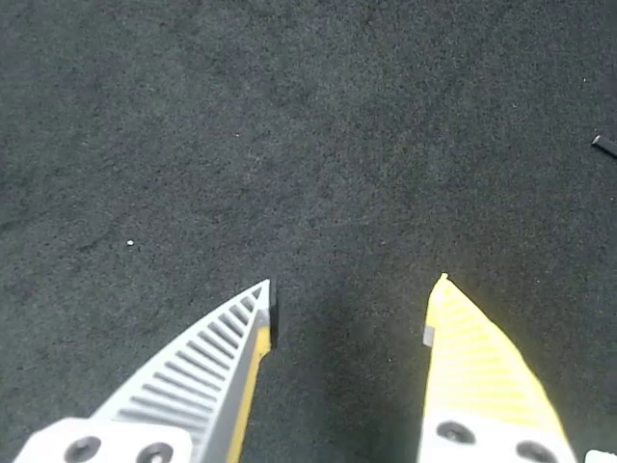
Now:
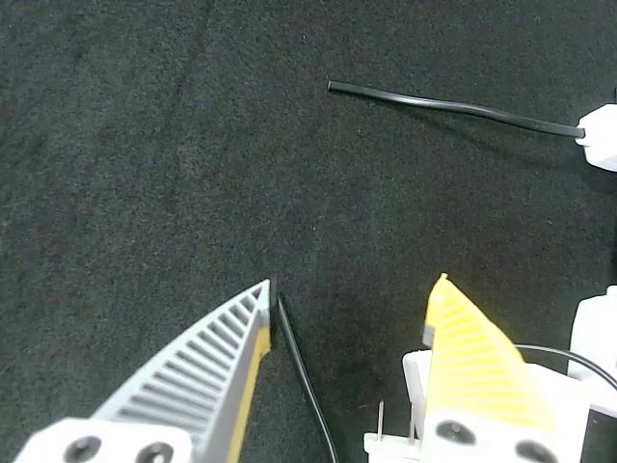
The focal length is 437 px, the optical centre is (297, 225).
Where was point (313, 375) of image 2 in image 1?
hidden
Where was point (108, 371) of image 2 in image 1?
[306, 337]
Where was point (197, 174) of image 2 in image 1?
[440, 180]
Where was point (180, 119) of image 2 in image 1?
[440, 119]
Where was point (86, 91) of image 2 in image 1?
[362, 59]
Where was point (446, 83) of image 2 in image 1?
out of view
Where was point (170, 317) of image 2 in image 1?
[374, 310]
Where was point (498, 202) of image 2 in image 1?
out of view
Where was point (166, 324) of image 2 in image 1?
[369, 315]
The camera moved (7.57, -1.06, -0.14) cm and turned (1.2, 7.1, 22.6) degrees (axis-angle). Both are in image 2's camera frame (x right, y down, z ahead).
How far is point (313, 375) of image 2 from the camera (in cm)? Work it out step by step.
Match in image 1: hidden, so can't triangulate
Estimated depth ≈ 18.7 cm
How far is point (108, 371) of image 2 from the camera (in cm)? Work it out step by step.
Match in image 1: (306, 337)
Lens distortion: small
With the camera's turn undone = (306, 337) rotated by (-1.2, -7.1, -22.6) degrees = (297, 345)
Disparity in x = 297 - 108 = 189 px
Pixels from centre = 297 - 297 = 0 px
Depth = (focal length · move right - pixels from centre · move ahead) / disparity = (437 · 7.57 - 0 · (-0.14)) / 189 = (3308.09 - 0) / 189 = 3308.09 / 189 = 17.5 cm
